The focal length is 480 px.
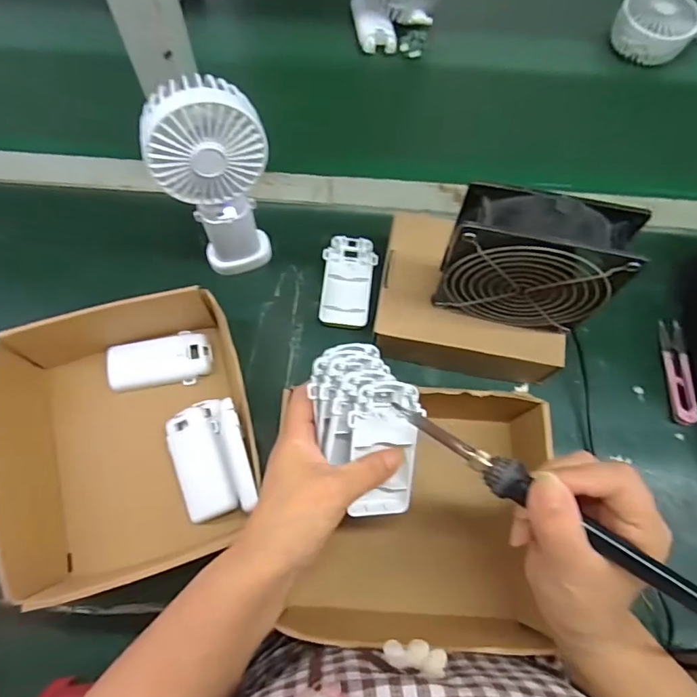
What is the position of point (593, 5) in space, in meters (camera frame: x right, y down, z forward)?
(0.319, -0.448, 0.667)

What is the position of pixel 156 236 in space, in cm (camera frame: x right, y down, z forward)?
(-22.3, -12.9, 55.2)

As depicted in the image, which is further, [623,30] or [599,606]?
[623,30]

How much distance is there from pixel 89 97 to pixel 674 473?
843 mm

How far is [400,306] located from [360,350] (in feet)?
0.336

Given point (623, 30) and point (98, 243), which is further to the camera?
point (623, 30)

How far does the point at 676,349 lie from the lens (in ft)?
1.565

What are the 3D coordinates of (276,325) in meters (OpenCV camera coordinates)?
(-0.072, -0.023, 0.471)

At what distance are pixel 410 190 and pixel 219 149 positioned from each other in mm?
240

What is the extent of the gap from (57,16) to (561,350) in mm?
885

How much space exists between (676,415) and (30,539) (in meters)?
0.558

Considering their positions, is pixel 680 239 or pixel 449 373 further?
pixel 680 239

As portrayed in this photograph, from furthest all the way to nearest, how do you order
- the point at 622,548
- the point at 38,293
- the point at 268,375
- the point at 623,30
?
the point at 623,30 > the point at 38,293 > the point at 268,375 > the point at 622,548

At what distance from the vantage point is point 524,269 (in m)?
0.352

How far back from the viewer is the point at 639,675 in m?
0.300

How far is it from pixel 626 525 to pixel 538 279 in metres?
0.173

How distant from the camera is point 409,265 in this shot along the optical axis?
44.3cm

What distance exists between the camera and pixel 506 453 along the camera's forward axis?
441 millimetres

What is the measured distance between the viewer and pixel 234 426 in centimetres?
38.2

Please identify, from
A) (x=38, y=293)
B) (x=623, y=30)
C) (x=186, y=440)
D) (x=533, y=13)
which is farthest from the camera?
(x=533, y=13)

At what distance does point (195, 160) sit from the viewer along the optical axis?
1.153 ft

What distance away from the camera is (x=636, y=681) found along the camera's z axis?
296 millimetres

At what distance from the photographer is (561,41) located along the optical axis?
702 millimetres
